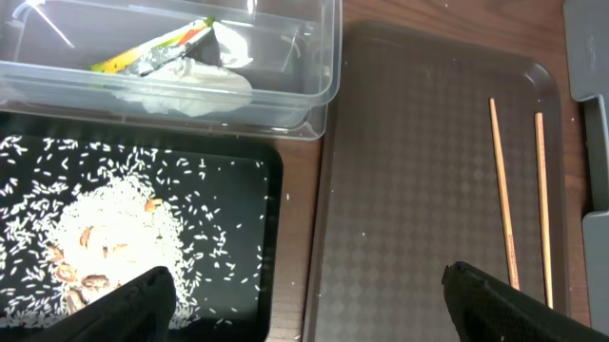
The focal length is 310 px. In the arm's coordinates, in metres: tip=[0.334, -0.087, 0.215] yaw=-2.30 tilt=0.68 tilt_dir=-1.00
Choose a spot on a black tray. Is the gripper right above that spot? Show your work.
Black tray: pixel (240, 189)
Where the gripper would land: (260, 247)
Offset right in the picture ≈ -0.022 m
Offset up in the picture ≈ 0.056 m
Picture right, in the arm's axes = (cos(yaw), sin(yaw)) = (cos(-2.30), sin(-2.30)) = (-0.666, -0.746)
Picture up, in the arm's axes = (-sin(yaw), cos(yaw)) = (0.746, -0.666)
Move = offset right × picture right + offset up × picture up = -0.022 × (-0.666, -0.746) + 0.056 × (0.746, -0.666) = (0.056, -0.021) m
Goal = tip + move = (0.334, -0.087) + (0.056, -0.021) = (0.390, -0.108) m
Length of the move = √(0.056² + (-0.021)²) = 0.060 m
Lined up (within 0.02 m)? 0.060 ≥ 0.02, so no
